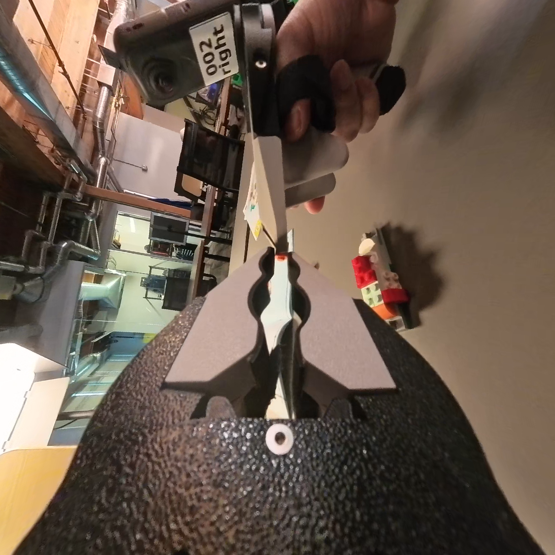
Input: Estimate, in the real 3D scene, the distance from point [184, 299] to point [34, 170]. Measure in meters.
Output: My estimate is 3.068 meters.
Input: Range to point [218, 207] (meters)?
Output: Looks like 2.386 meters.
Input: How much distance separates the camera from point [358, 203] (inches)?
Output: The camera is 8.5 inches from point [358, 203].
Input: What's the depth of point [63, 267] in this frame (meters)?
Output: About 4.082 meters.
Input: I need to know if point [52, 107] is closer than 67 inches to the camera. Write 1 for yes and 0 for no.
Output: 0
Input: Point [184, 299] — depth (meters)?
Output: About 3.156 meters.
